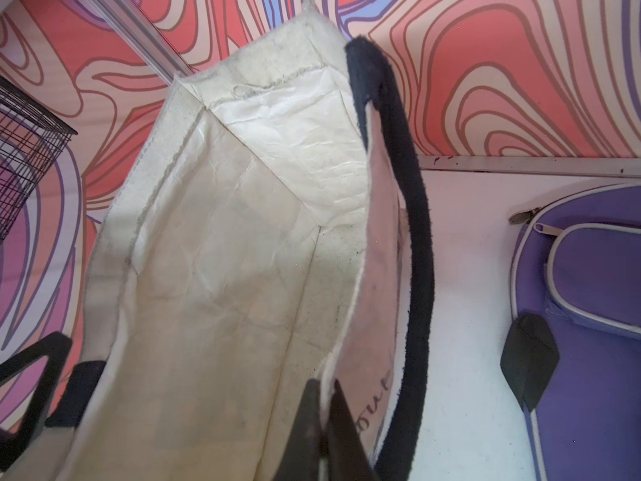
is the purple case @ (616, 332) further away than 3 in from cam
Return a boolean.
true
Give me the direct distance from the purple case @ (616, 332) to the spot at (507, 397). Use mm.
The vector from the purple case @ (616, 332) to the spot at (507, 397) has a length of 92 mm.
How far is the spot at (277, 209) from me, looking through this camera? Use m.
The spot at (277, 209) is at a depth of 0.32 m.
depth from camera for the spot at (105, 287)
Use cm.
The spot at (105, 287) lies at roughly 22 cm from the camera.
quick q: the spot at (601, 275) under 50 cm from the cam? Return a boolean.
true
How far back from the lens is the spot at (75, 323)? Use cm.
The distance between the lens and the spot at (75, 323) is 42 cm.
